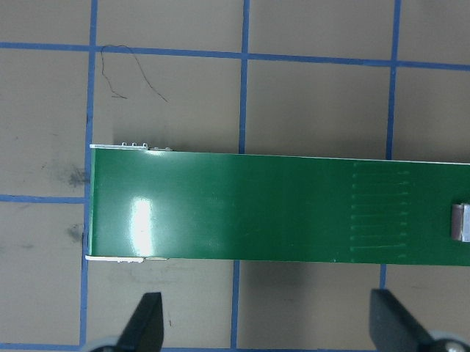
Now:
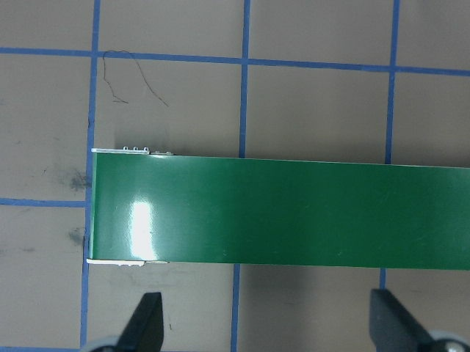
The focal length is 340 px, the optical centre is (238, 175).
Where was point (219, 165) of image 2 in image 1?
[219, 160]
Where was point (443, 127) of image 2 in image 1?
[445, 123]
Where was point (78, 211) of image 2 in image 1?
[77, 207]
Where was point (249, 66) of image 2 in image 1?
[249, 61]
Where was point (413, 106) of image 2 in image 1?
[415, 101]
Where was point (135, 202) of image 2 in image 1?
[134, 198]
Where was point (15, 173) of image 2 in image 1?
[13, 169]
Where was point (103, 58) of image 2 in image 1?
[102, 52]
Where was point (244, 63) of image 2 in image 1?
[243, 58]
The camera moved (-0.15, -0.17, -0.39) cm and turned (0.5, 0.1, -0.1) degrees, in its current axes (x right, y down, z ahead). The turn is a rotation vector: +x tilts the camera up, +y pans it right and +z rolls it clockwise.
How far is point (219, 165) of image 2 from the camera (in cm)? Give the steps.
Match in image 1: (219, 160)
Lens distortion: small
Corrected for the turn = (219, 160) rotated by (-0.5, -0.1, 0.1) degrees = (218, 163)
Shift in y = 163 − 165 = -2 px, too small to triangulate
Depth by eye ≈ 48.7 cm
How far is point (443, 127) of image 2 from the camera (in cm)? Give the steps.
Match in image 1: (445, 123)
Lens distortion: small
Corrected for the turn = (445, 123) rotated by (-0.5, -0.1, 0.1) degrees = (444, 126)
Shift in x = 444 − 443 = 1 px, too small to triangulate
Depth by eye ≈ 56.9 cm
